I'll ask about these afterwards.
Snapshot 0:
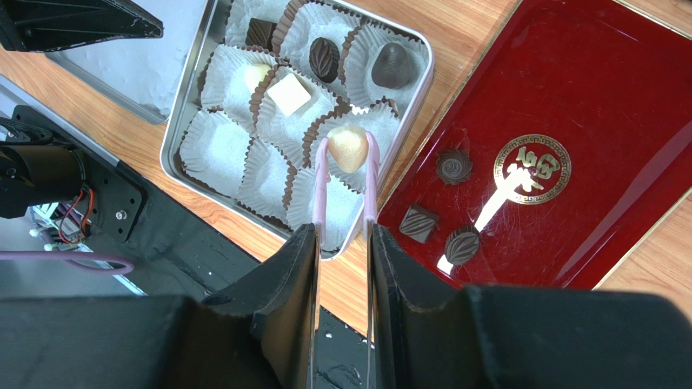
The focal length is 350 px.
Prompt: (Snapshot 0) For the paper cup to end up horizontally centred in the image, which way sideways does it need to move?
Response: right

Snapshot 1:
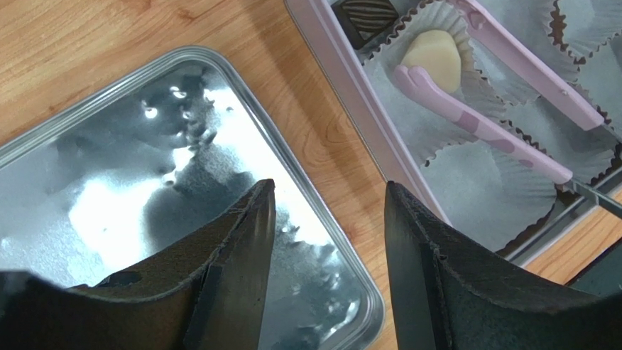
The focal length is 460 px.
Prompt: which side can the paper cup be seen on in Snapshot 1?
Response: right

